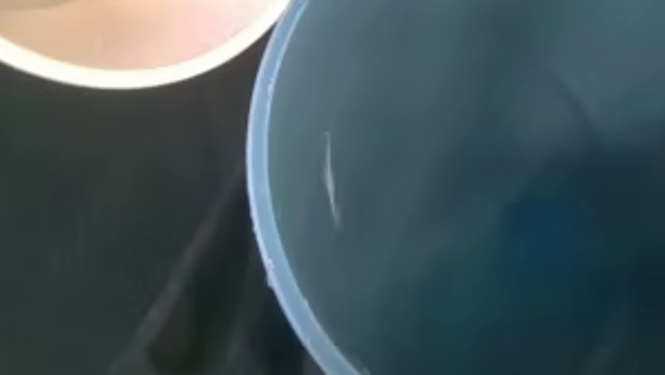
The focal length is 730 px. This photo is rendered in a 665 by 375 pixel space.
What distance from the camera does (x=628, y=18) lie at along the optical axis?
99 mm

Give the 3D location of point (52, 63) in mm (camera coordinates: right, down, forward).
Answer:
(-43, -20, 124)

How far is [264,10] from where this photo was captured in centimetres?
14.5

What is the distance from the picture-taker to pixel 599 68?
110 mm

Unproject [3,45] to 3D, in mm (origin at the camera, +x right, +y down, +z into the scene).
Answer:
(-47, -21, 117)

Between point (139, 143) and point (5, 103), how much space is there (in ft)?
0.138

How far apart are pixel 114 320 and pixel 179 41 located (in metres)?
0.142

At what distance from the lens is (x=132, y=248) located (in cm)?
26.1

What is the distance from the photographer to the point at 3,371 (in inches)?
9.60

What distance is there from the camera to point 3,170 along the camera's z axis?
229 millimetres

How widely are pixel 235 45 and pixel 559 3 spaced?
0.216ft

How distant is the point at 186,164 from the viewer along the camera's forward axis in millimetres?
267

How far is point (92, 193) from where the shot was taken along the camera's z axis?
0.248m
